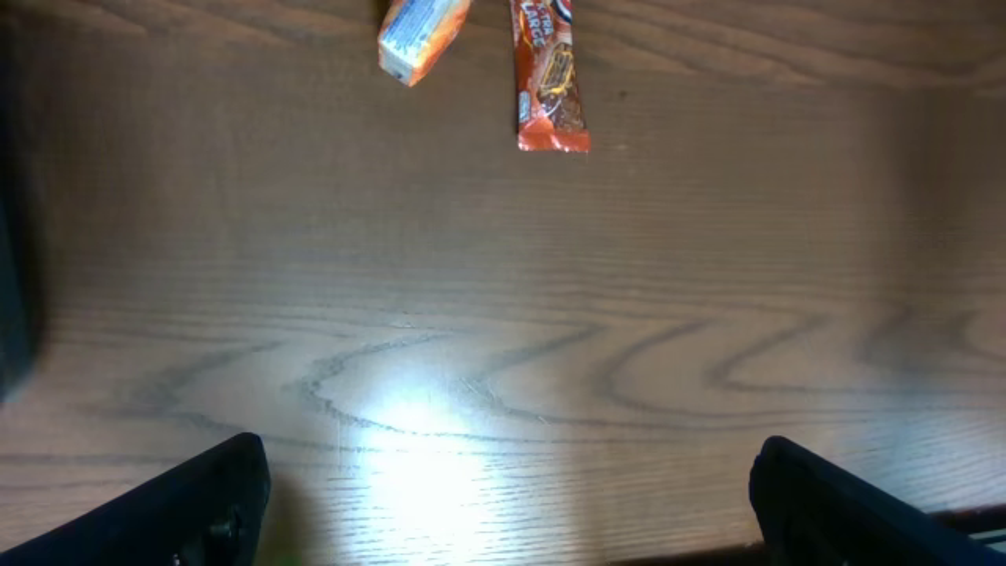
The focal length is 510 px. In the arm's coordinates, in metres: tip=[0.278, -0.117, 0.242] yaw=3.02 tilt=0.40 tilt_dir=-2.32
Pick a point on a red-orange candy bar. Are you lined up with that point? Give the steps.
Red-orange candy bar: pixel (549, 79)
Going straight down, the gripper lands at: (414, 283)
Gap right in the image ≈ 0.080 m
Gap up in the image ≈ 0.128 m
Image right, in the arm's axes = (cos(yaw), sin(yaw)) = (cos(3.02), sin(3.02)) = (-0.993, 0.121)
Image up, in the arm's axes = (-sin(yaw), cos(yaw)) = (-0.121, -0.993)
Move = gap right × image right + gap up × image up = 0.080 × (-0.993, 0.121) + 0.128 × (-0.121, -0.993) = (-0.095, -0.117) m
Target = tip + move = (0.278, -0.117) + (-0.095, -0.117) = (0.183, -0.234) m
Distance to move = √((-0.095)² + (-0.117)²) = 0.151 m
Lined up (within 0.02 m)? 0.151 ≥ 0.02, so no
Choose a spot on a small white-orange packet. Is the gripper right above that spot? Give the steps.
Small white-orange packet: pixel (425, 36)
Going straight down, the gripper lands at: (414, 283)
Gap right in the image ≈ 0.004 m
Gap up in the image ≈ 0.139 m
Image right, in the arm's axes = (cos(yaw), sin(yaw)) = (cos(3.02), sin(3.02)) = (-0.993, 0.121)
Image up, in the arm's axes = (-sin(yaw), cos(yaw)) = (-0.121, -0.993)
Move = gap right × image right + gap up × image up = 0.004 × (-0.993, 0.121) + 0.139 × (-0.121, -0.993) = (-0.021, -0.138) m
Target = tip + move = (0.278, -0.117) + (-0.021, -0.138) = (0.257, -0.255) m
Distance to move = √((-0.021)² + (-0.138)²) = 0.140 m
Lined up (within 0.02 m)? 0.140 ≥ 0.02, so no
